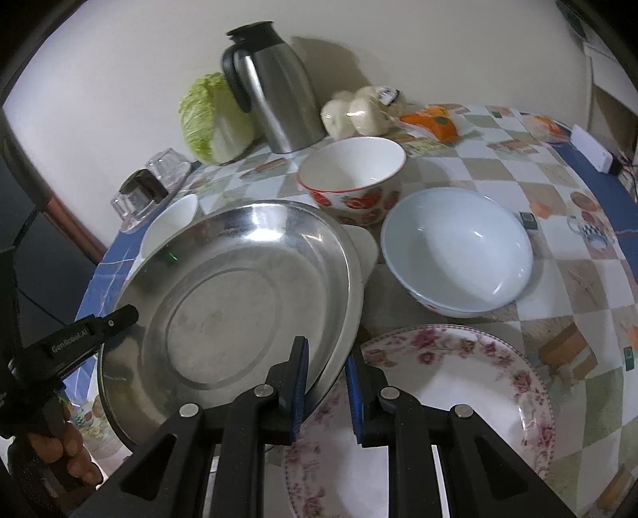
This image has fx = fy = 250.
the wide white bowl located at (459, 247) distance from viewpoint (cm) = 18.4
the surface at (403, 265) z distance from camera (cm) = 17.1
floral plate position in the image = (447, 403)
the surface at (379, 438) vs the surface at (295, 152) nearer = surface at (379, 438)
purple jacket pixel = not in this picture
the orange packet located at (435, 124) distance from lens (cm) = 28.4
